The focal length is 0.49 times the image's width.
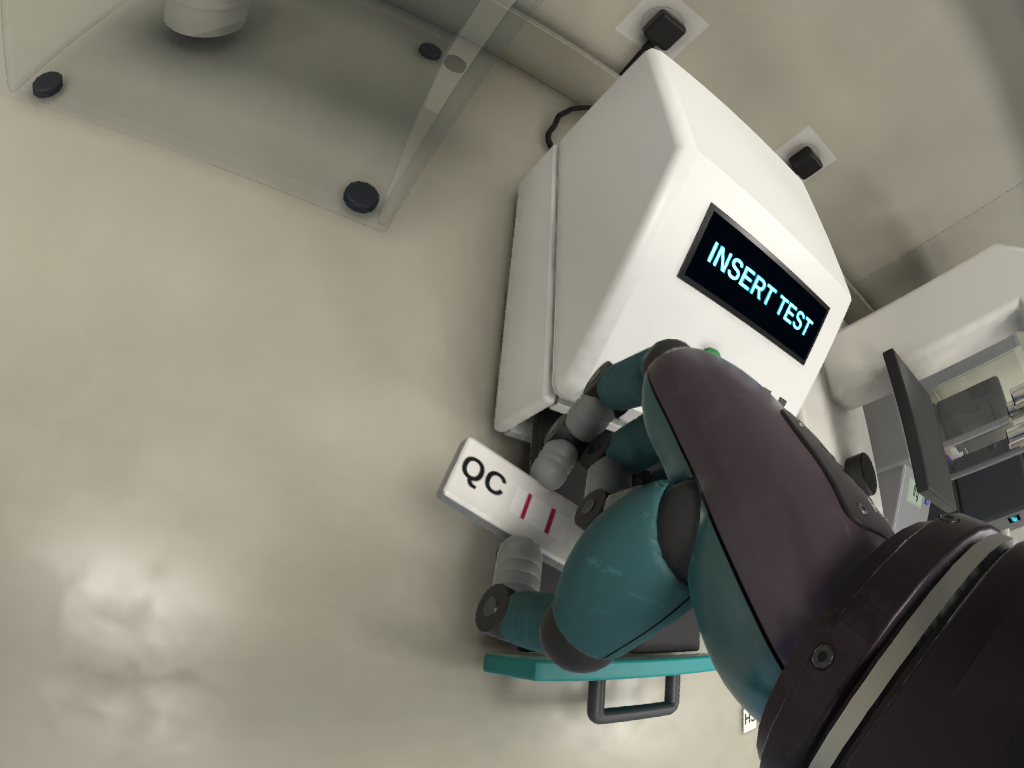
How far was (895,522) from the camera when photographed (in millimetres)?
548

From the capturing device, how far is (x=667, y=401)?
0.115 metres

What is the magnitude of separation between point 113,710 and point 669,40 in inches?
27.31

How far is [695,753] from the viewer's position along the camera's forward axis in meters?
0.278

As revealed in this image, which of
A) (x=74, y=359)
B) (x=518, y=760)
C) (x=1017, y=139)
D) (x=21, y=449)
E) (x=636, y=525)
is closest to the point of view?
(x=636, y=525)

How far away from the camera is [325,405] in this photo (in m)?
0.246

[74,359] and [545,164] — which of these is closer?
[74,359]

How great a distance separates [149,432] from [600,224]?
246 mm

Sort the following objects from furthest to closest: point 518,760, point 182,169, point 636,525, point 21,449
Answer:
point 182,169, point 518,760, point 21,449, point 636,525

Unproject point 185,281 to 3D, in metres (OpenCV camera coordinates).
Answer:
(-0.172, -0.054, 0.224)

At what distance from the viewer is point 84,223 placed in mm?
197

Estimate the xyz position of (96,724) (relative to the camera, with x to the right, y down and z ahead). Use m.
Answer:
(-0.174, 0.143, 0.125)

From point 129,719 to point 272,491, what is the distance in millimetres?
130

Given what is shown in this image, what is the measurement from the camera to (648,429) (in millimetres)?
121

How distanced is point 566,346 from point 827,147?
0.597 meters

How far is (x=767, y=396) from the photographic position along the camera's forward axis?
0.110 meters

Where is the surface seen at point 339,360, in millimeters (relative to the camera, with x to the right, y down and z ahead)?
(-92, -13, 259)

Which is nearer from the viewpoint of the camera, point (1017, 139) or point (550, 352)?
point (550, 352)

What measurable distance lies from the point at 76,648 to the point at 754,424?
0.257 m

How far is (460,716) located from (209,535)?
15.0 cm

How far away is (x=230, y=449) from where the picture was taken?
0.210 m

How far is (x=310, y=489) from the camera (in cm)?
22.5

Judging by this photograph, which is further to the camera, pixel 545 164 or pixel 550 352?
pixel 545 164
